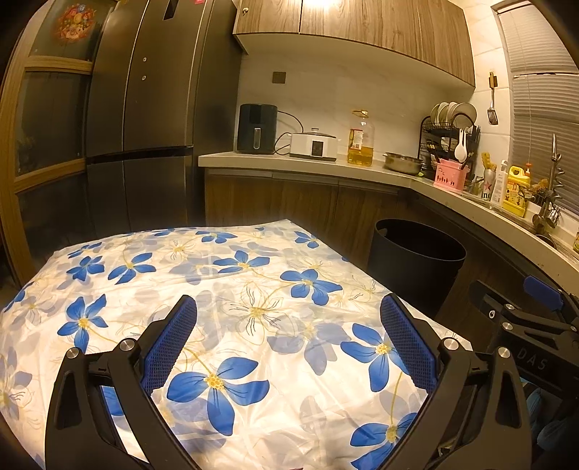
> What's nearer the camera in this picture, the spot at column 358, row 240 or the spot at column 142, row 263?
The spot at column 142, row 263
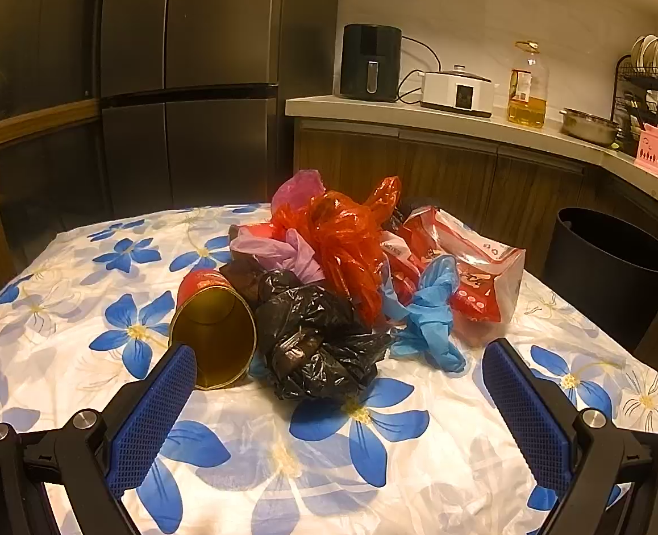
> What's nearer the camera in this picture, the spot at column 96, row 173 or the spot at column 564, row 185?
The spot at column 564, row 185
